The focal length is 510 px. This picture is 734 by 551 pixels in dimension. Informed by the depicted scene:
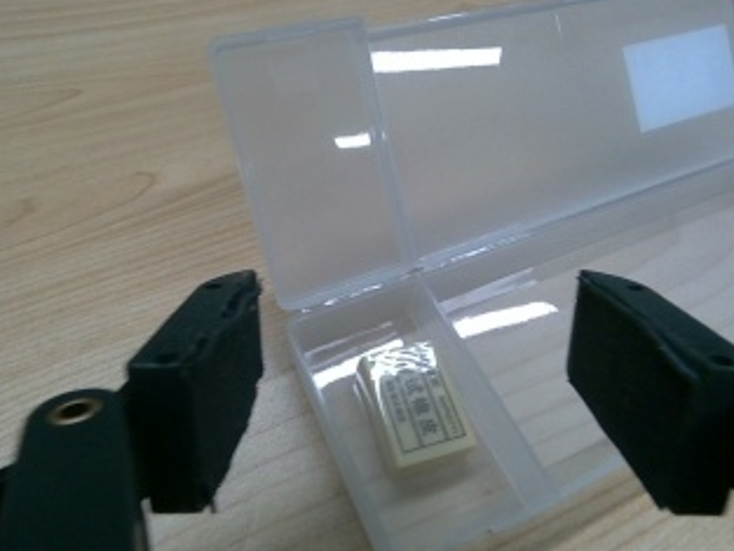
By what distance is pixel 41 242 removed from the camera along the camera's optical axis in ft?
0.554

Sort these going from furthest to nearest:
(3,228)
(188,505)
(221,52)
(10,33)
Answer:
(10,33) → (3,228) → (221,52) → (188,505)

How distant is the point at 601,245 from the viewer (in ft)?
0.636

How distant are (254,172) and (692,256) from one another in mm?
167

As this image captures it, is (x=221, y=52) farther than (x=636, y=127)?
No

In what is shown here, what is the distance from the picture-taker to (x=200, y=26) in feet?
0.829

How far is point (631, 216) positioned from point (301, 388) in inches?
5.53

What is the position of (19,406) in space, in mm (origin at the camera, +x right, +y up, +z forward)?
(-95, -36, 138)

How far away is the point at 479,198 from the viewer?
16.2 cm

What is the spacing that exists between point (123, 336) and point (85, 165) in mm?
79

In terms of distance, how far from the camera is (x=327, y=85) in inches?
5.36

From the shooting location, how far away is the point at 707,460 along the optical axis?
6.9 centimetres

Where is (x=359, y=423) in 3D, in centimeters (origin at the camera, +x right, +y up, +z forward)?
(-0.2, -4.2, 14.5)

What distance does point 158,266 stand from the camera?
0.552ft

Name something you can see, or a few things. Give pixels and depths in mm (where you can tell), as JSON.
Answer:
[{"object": "eraser", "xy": [413, 411], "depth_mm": 139}, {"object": "clear box", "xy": [676, 247]}]

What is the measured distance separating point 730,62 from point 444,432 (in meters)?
0.190

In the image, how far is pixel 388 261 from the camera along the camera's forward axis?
0.151 meters

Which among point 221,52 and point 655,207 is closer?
point 221,52
